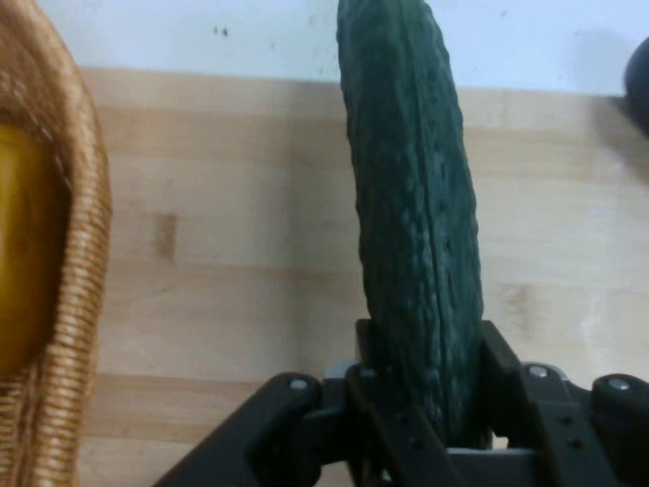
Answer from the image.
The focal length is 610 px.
**Question:** Could you estimate how far the point at (233,148) is from the camera?
**Answer:** 10.7 inches

**Question:** In the actual world, the point at (321,138) is how far from the point at (450,356)?
**Answer:** 6.0 inches

**Question:** camera to the point at (321,138) distance pls
**Answer:** 10.8 inches

**Question:** How far is the point at (119,249) from the point at (602,54)?
**Answer:** 9.3 inches

**Question:** How far is the point at (563,211) located from the point at (233,148)?
**Answer:** 5.7 inches

**Question:** Which is closer to where the photo was taken from, the point at (450,356) or the point at (119,249)?
**Answer:** The point at (450,356)

**Question:** Is the point at (563,211) more distant from the camera than 16 inches? Write 1 for yes and 0 for no.
**Answer:** 0

